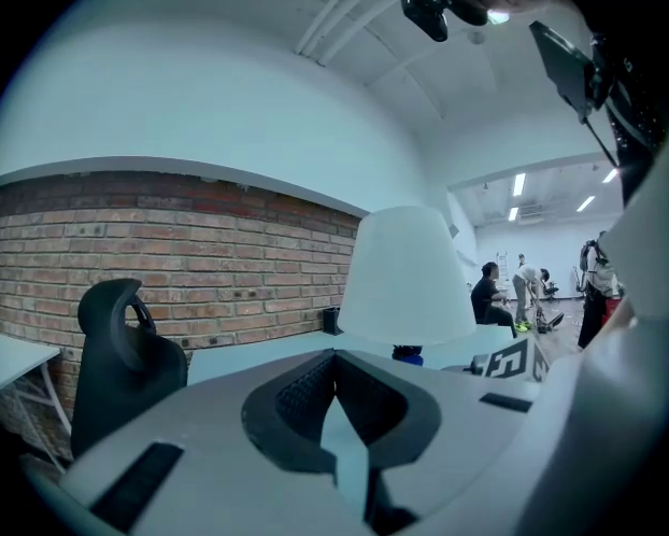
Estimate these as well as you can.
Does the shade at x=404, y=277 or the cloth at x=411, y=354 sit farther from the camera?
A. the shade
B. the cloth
B
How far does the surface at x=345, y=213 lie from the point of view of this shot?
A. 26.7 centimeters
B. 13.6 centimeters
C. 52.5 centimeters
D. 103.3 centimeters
D
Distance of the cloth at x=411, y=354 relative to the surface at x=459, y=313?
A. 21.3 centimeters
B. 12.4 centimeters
B
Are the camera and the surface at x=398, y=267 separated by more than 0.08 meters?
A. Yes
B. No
A
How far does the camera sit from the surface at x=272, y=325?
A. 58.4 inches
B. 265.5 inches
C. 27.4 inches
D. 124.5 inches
C
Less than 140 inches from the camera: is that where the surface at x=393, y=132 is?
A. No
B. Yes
B
